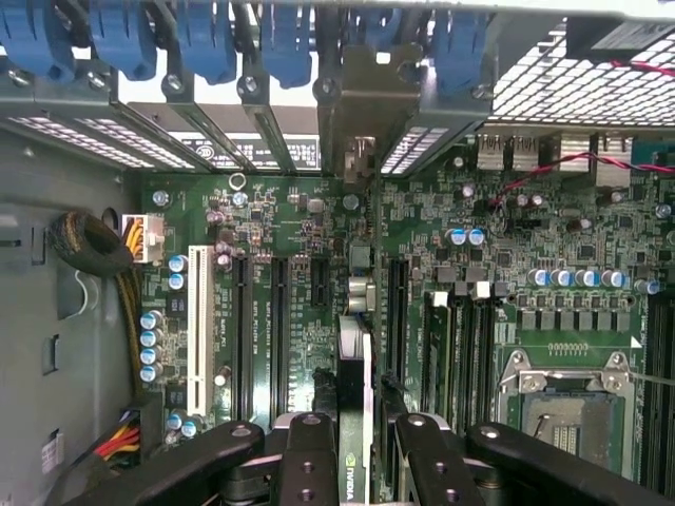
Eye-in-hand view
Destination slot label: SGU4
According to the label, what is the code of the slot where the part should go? The part should go in slot SGU4.
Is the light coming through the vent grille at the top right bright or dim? Bright
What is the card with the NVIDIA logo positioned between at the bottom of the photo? The card is between the black gripper fingers.
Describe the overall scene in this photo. The photo looks into an open metal computer case with a large green circuit board covered in slots, capacitors and connectors. Blue plastic clips line the top left, and a black gripper reaches in from the bottom edge. Bundled cables run along the left side, and a red wire crosses the upper right.
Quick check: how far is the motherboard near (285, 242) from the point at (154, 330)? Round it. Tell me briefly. Estimated: 0.08 meters.
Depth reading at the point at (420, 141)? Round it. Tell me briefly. I'd estimate 0.14 meters.
